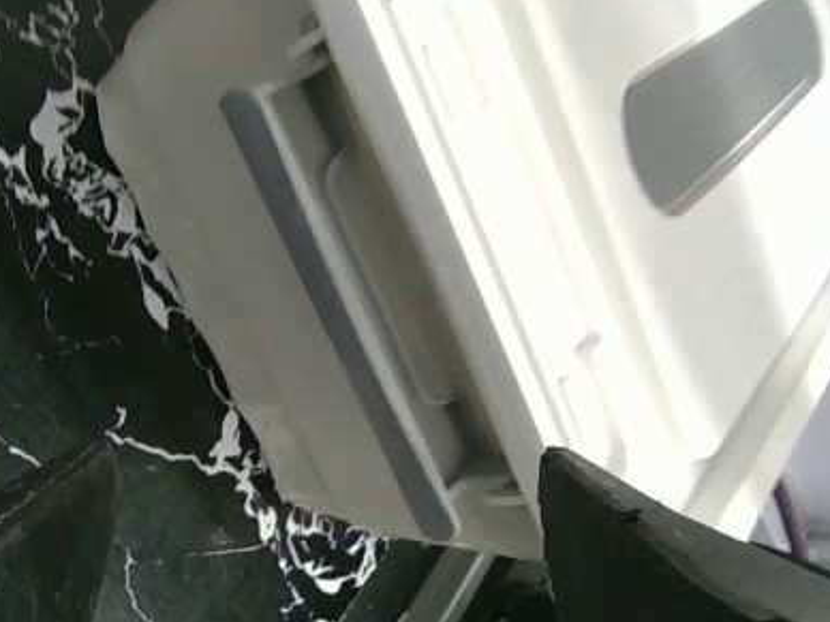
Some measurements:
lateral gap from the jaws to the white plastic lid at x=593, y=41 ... 5.9 cm to the right.
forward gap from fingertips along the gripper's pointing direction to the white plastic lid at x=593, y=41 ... 9.0 cm.
